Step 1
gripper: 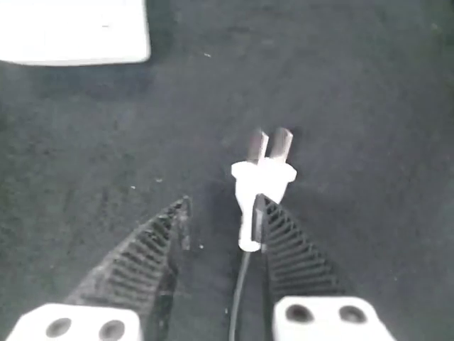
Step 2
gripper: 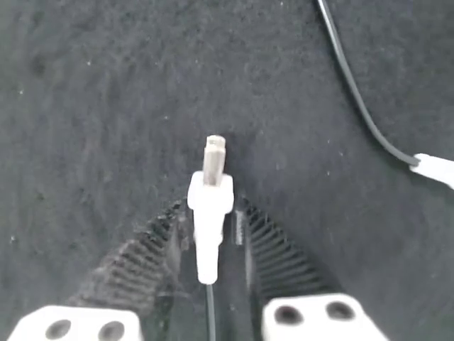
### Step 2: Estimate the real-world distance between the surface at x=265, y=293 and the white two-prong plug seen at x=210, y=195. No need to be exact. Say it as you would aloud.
four centimetres

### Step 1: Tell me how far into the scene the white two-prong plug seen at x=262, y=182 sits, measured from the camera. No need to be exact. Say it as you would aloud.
thirteen centimetres

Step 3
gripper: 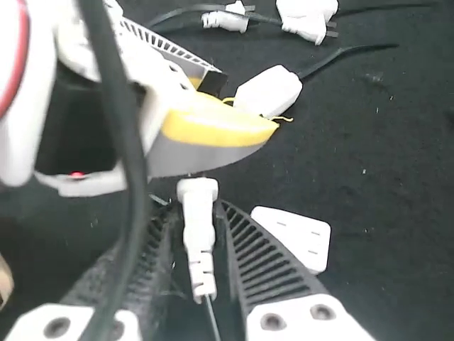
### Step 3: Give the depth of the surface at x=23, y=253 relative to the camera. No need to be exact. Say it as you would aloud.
nineteen centimetres

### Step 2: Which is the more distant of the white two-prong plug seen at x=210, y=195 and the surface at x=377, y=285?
the surface at x=377, y=285

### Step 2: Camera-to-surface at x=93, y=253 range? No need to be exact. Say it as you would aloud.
twelve centimetres

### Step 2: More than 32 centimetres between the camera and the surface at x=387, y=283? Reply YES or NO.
NO

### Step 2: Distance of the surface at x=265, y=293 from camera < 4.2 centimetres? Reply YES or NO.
NO

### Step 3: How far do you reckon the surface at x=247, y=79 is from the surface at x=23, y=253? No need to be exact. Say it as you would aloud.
nineteen centimetres

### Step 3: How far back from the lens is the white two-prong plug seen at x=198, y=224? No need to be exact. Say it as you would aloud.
eleven centimetres

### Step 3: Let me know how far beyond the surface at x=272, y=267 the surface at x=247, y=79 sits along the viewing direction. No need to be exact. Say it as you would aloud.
sixteen centimetres

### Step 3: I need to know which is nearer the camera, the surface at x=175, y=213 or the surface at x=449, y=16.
the surface at x=175, y=213

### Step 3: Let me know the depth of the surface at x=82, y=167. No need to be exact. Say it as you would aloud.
ten centimetres

